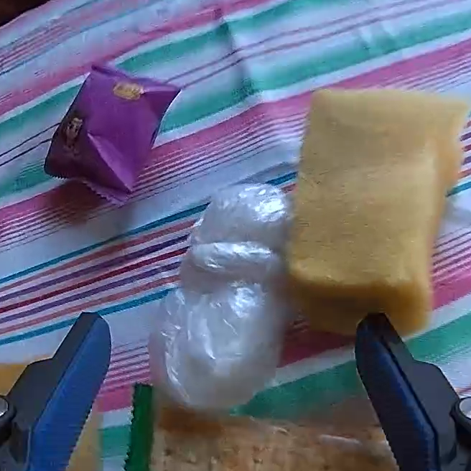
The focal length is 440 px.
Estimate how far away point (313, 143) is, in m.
0.133
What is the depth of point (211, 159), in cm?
19.1
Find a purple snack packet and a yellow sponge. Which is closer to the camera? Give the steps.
Purple snack packet: pixel (103, 141), depth ≈ 17.7 cm
Yellow sponge: pixel (378, 169), depth ≈ 11.9 cm
Depths: 11.9 < 17.7
Closer to the camera: yellow sponge
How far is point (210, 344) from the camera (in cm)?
12.4
